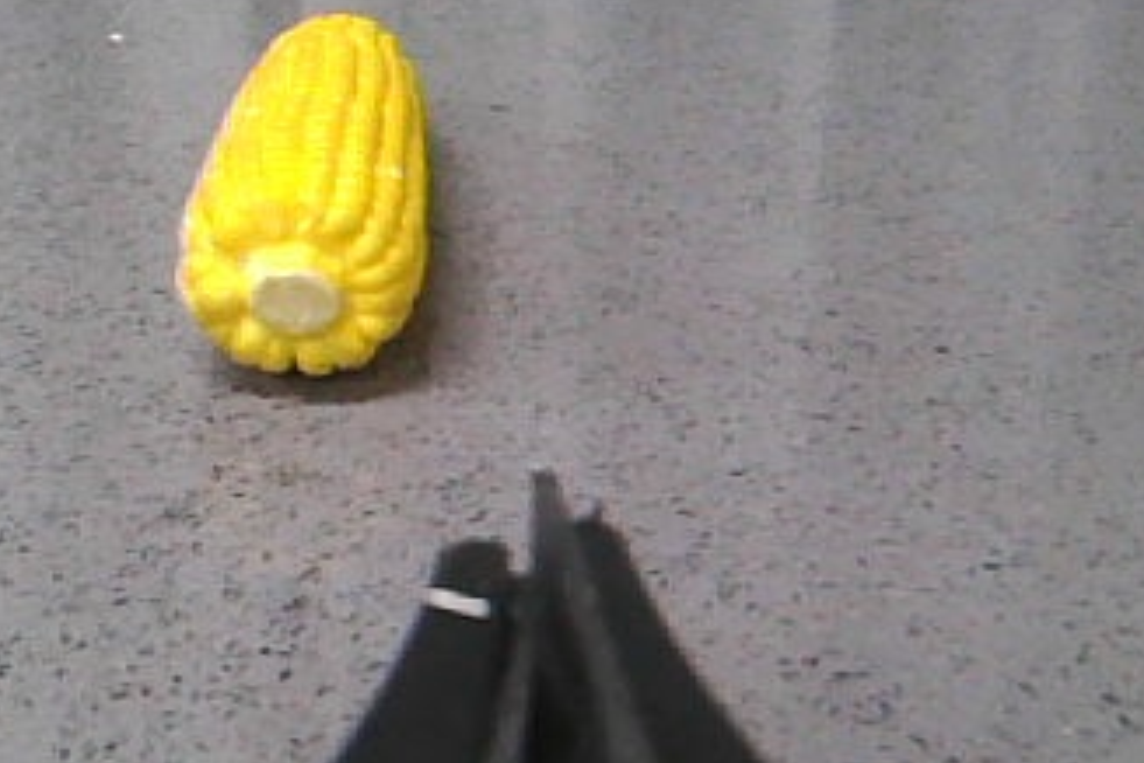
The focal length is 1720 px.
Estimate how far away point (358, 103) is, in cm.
39.2
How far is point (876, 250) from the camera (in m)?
0.42
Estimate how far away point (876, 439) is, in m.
0.34
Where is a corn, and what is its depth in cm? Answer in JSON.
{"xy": [302, 218], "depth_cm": 33.8}
